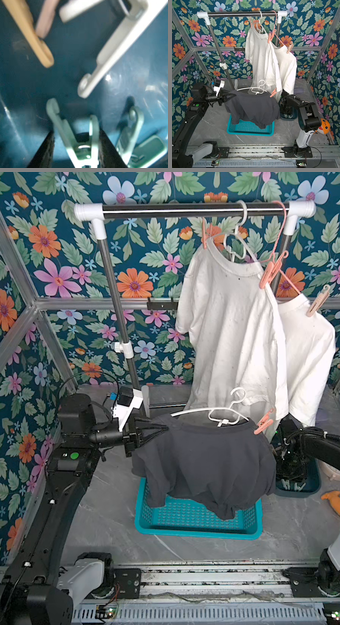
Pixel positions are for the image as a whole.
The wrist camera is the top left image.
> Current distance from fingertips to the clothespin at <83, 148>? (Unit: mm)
11
